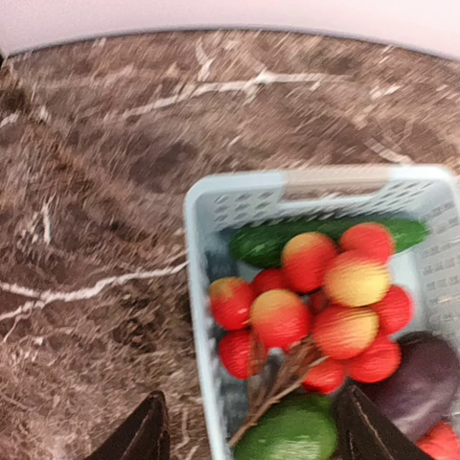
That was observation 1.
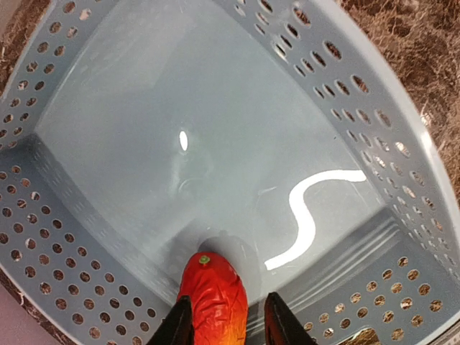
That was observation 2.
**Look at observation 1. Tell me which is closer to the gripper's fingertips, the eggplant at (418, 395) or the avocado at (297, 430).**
the avocado

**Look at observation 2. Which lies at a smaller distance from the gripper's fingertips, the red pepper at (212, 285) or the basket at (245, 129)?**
the red pepper

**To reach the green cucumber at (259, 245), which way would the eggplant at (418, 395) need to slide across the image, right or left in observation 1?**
left

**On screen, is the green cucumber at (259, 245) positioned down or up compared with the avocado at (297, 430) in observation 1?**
up

